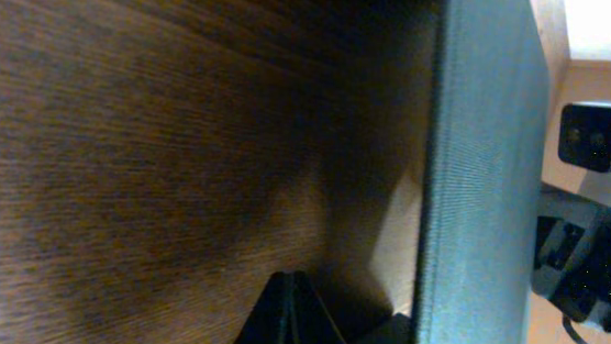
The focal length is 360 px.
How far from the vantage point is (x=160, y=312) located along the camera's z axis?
0.355 ft

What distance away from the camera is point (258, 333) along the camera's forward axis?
6.2 cm

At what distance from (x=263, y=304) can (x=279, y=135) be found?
6.9 centimetres

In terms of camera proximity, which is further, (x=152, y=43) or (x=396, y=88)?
(x=396, y=88)

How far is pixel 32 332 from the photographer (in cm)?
8.1

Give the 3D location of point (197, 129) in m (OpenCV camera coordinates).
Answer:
(-0.031, -0.012, 0.102)

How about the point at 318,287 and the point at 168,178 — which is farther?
the point at 318,287

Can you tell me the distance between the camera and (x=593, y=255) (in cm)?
22.7

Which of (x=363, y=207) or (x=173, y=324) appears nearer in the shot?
(x=173, y=324)

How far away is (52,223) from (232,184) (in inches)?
2.04

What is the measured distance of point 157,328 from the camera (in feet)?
0.356

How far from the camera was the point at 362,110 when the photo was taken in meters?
0.167

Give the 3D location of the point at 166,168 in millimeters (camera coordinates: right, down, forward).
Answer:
(-39, -1, 98)

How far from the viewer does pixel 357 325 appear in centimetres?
22.3

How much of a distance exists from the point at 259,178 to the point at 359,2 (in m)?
0.084

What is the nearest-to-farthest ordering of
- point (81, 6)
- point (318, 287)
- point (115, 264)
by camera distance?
1. point (81, 6)
2. point (115, 264)
3. point (318, 287)

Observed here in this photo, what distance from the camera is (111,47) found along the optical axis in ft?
0.260

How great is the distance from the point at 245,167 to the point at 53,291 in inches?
2.45

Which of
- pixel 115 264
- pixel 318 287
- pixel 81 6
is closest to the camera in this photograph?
pixel 81 6

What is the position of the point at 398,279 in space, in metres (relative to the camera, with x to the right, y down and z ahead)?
(0.066, 0.077, 0.259)

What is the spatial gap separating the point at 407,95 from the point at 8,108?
178mm

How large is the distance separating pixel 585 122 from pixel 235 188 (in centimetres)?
24.6

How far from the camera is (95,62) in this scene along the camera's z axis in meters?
0.077
